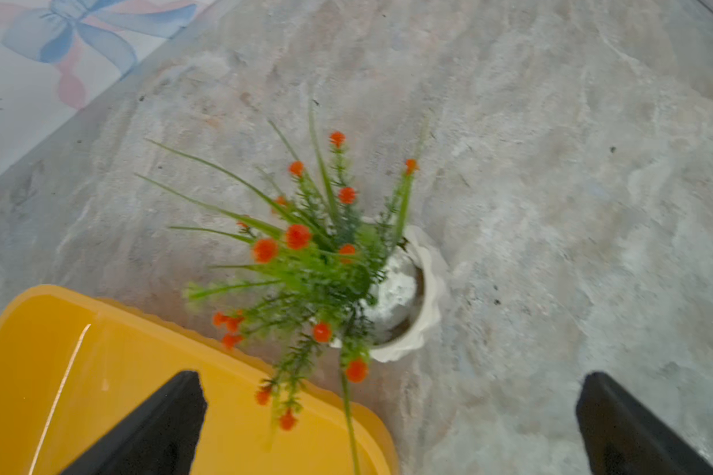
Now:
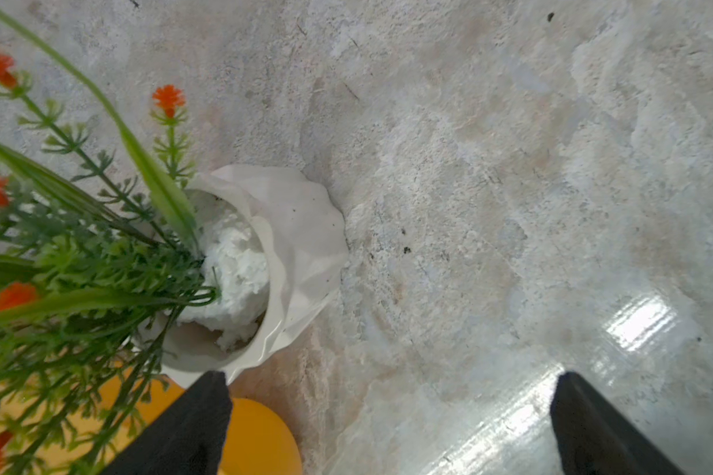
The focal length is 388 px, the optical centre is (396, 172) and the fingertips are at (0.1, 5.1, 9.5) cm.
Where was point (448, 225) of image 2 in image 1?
[530, 287]
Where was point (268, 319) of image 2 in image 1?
[420, 319]
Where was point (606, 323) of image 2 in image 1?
[656, 383]
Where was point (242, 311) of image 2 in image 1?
[391, 317]
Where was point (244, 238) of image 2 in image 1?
[396, 265]
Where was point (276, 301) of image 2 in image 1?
[429, 307]
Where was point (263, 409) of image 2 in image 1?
[369, 417]
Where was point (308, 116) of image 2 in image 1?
[430, 193]
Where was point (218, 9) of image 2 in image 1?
[374, 114]
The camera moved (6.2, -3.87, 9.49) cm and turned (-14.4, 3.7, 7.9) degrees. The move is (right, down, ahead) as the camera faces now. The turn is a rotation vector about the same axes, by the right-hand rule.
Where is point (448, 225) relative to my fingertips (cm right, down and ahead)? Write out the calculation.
In image 1: (530, 287)
Lens distortion: small
With the camera's turn undone = (530, 287) rotated by (14.4, -3.7, -7.9) degrees = (506, 169)
Shift in x = 506 - 448 = 58 px
Pixels from centre = 506 - 396 = 110 px
Depth = (focal length · move right - pixels from centre · move ahead) / shift = (388 · 6.2 - 110 · 9.49) / 58 = (2405.6 - 1043.9) / 58 = 1361.7 / 58 = 23.5 cm
Right of the camera ≈ 3.1 cm
Down from the camera ≈ 3.0 cm
Offset = (right, down, depth) - fingertips = (3.1, 3.0, 23.5) - (0.1, 5.1, 9.5) = (3.0, -2.1, 14.0) cm
Between the fingers? no
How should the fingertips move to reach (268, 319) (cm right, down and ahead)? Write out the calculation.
In image 1: (420, 319)
Lens distortion: small
With the camera's turn undone = (420, 319) rotated by (14.4, -3.7, -7.9) degrees = (406, 213)
Shift in x = 406 - 268 = 138 px
Pixels from centre = 406 - 396 = 10 px
Depth = (focal length · move right - pixels from centre · move ahead) / shift = (388 · 6.2 - 10 · 9.49) / 138 = (2405.6 - 94.9) / 138 = 2310.7 / 138 = 16.7 cm
Right of the camera ≈ -5.5 cm
Down from the camera ≈ 5.9 cm
Offset = (right, down, depth) - fingertips = (-5.5, 5.9, 16.7) - (0.1, 5.1, 9.5) = (-5.6, 0.8, 7.2) cm
Between the fingers? no
